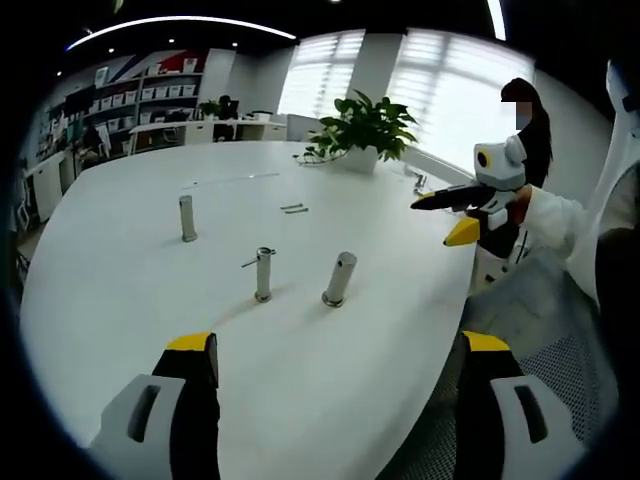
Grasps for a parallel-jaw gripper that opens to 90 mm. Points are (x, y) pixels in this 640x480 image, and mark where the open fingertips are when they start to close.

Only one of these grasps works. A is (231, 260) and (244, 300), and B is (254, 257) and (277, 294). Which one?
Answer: B

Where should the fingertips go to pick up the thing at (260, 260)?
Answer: [[247, 275], [280, 273]]

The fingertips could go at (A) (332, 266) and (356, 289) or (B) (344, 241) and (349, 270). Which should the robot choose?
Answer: A

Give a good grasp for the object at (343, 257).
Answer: [[316, 273], [362, 283]]

